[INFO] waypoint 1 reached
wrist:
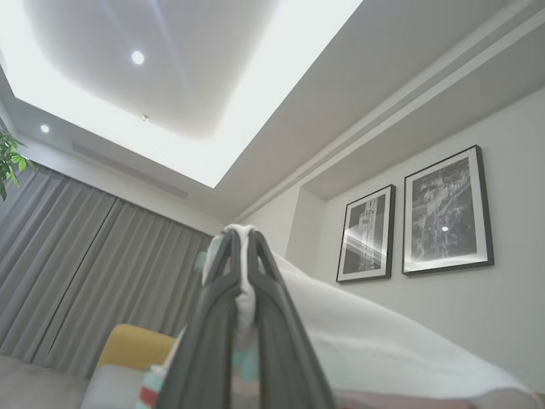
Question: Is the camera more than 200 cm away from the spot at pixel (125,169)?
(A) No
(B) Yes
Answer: B

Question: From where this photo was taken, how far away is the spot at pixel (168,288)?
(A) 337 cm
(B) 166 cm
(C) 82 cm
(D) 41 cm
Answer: A

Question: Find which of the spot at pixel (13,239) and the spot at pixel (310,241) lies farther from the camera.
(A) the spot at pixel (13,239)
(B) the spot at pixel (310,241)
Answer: A

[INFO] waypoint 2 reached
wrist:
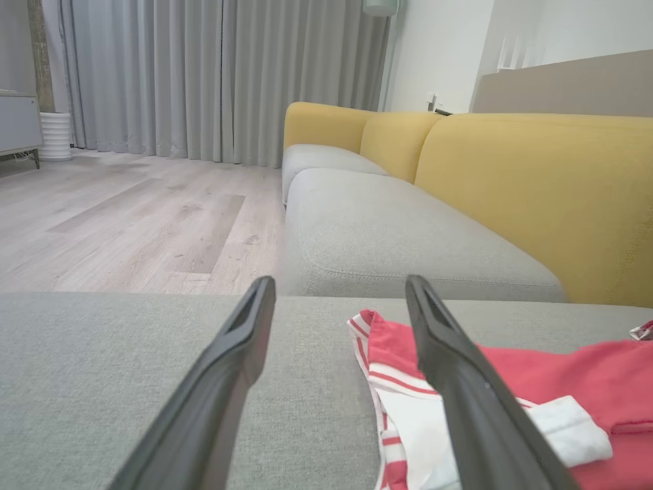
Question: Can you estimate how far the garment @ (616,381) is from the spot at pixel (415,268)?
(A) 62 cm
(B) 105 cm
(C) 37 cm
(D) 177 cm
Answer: C

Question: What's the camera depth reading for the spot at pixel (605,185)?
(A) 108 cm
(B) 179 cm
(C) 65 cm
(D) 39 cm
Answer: C

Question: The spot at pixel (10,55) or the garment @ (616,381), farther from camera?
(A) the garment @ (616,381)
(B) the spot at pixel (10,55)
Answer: B

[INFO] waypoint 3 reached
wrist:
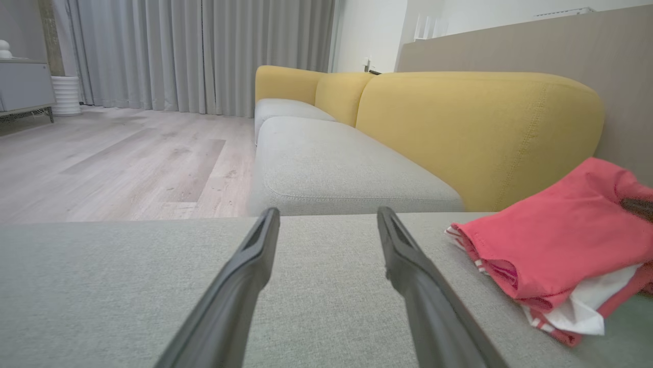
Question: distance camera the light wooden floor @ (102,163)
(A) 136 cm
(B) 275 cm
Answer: A

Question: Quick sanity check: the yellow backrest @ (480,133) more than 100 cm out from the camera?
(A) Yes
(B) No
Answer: B

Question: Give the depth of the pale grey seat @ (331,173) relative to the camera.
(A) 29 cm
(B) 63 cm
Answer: B

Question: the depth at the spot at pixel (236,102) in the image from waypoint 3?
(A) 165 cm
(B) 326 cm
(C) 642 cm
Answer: B

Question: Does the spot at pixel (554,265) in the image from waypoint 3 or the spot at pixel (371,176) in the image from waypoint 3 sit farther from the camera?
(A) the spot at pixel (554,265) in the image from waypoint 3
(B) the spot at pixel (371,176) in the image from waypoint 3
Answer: B

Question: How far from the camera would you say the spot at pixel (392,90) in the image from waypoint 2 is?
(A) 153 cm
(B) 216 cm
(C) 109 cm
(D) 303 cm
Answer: D

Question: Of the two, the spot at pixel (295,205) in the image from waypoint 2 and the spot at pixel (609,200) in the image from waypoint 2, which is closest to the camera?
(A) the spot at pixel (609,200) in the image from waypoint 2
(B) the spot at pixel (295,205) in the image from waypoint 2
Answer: A

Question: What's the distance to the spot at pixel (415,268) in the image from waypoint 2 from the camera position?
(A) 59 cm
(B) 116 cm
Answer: A

